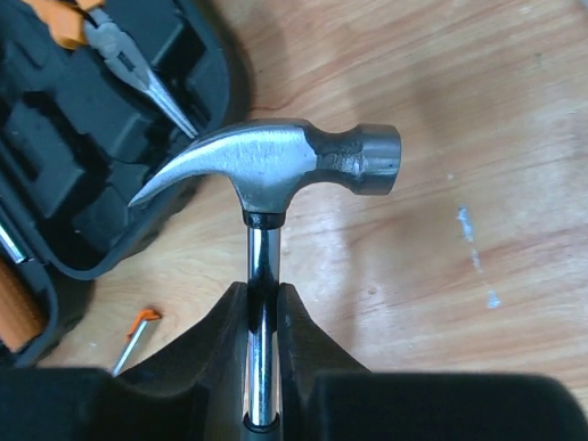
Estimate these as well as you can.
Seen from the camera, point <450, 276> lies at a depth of 0.177 meters.
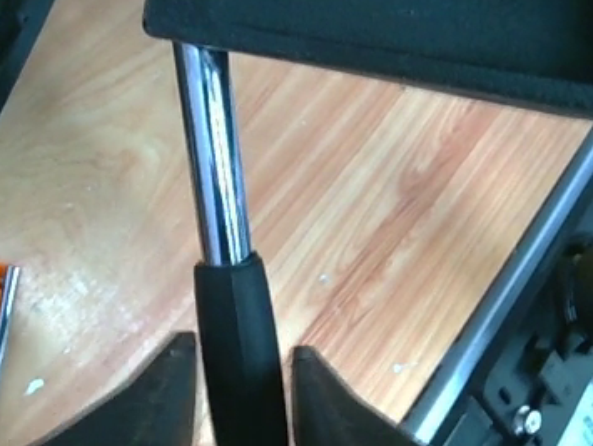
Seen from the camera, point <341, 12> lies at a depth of 0.109 meters.
